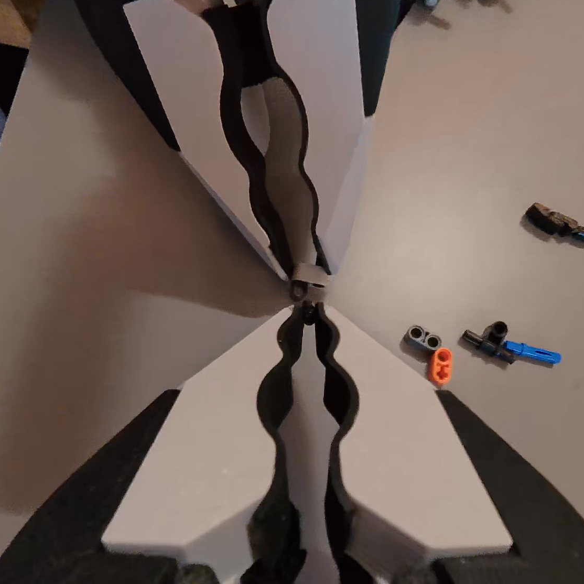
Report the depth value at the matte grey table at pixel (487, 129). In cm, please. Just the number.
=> 23.0
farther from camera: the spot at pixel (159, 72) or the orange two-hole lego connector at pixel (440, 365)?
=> orange two-hole lego connector at pixel (440, 365)
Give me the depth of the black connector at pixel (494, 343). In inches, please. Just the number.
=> 7.0
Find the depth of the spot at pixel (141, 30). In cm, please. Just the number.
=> 13.8
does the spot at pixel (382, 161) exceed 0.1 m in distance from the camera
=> Yes.
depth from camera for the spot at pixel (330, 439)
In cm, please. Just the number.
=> 16.9
